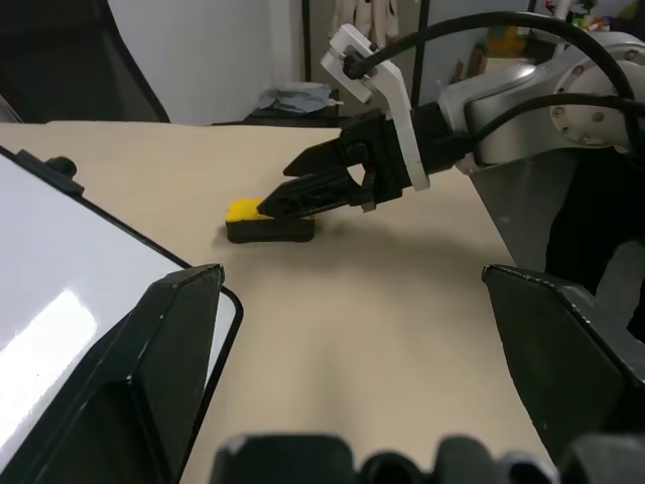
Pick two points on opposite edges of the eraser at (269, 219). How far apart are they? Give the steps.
Real span ~ 7.0 cm
Opposite edges: (226, 219), (313, 219)
Apparent span = 313 - 226 = 87 px
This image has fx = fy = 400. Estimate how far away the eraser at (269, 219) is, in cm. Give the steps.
Distance from the camera = focal length * real span / apparent span = 400 * 7.0 / 87 = 32.2 cm
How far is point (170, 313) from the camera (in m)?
0.069
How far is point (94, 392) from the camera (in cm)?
5.6
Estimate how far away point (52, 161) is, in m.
0.192
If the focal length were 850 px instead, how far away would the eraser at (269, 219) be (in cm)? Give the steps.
Distance from the camera = focal length * real span / apparent span = 850 * 7.0 / 87 = 68.4 cm
